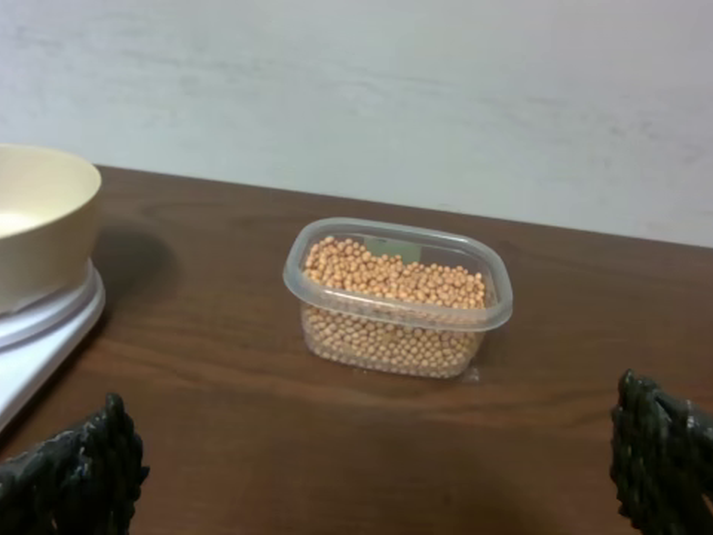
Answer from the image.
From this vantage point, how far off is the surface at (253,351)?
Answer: 35.9 centimeters
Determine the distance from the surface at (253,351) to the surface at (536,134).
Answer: 40.9 centimeters
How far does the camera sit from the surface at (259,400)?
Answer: 31.9 centimeters
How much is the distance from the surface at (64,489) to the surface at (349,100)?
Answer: 52.7 centimeters
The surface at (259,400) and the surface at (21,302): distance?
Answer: 15.8 centimeters
